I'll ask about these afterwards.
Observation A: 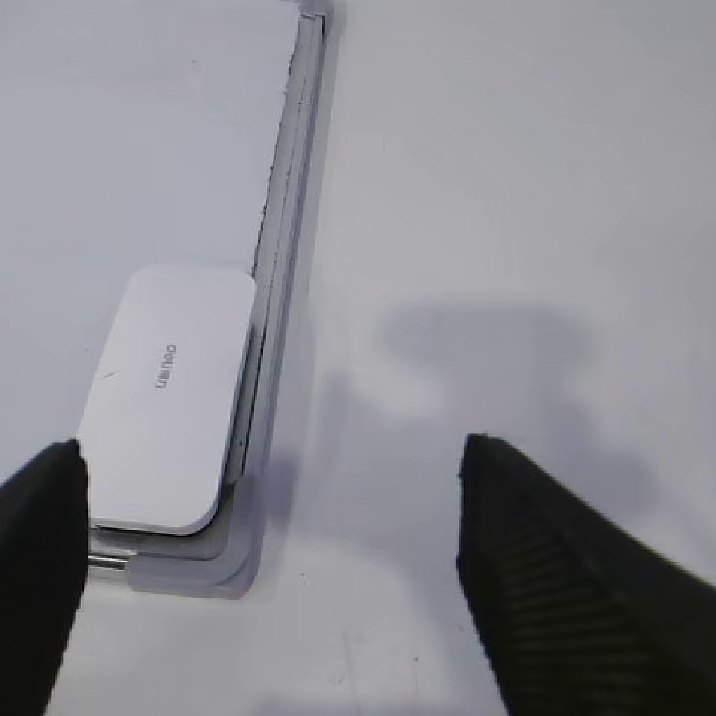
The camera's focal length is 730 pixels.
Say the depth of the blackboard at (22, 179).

42.8 centimetres.

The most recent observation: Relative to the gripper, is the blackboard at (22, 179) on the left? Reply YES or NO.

YES.

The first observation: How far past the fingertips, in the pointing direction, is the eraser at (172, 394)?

16.8 centimetres.

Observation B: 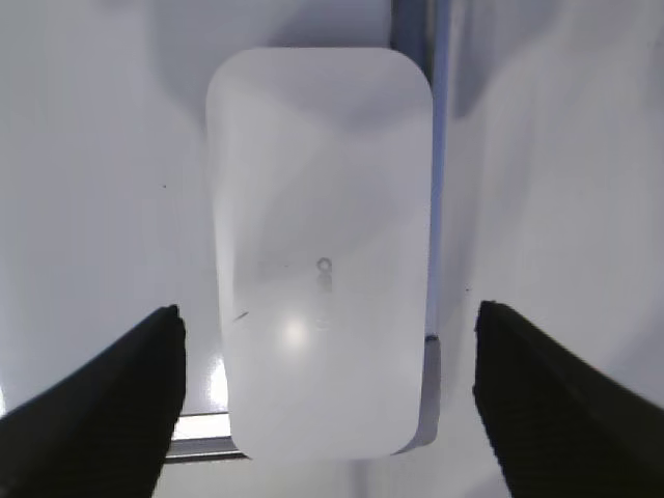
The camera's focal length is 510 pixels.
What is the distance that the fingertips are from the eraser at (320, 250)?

2.9 centimetres.

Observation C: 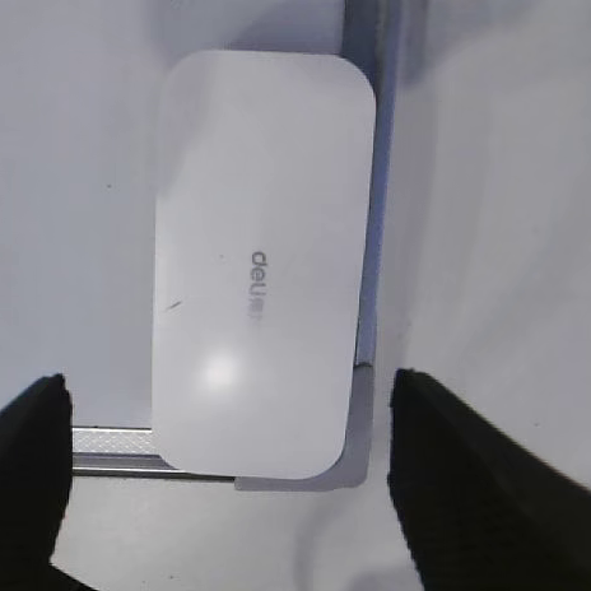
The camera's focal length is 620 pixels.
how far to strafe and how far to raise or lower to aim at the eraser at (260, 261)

Right 1.0 centimetres, then up 0.4 centimetres.

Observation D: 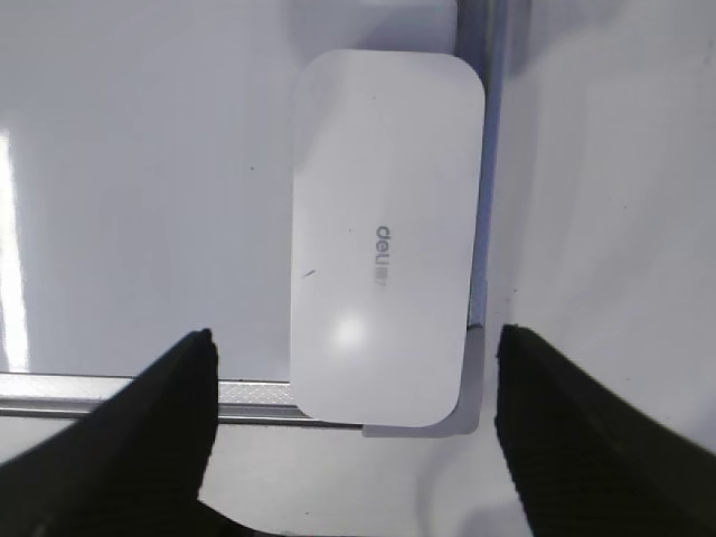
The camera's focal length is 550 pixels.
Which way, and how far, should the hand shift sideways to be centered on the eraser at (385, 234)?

Right 1.1 centimetres.

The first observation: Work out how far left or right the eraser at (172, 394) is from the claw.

Left 3.8 centimetres.

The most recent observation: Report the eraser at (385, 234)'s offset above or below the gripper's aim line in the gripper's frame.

Up 0.3 centimetres.

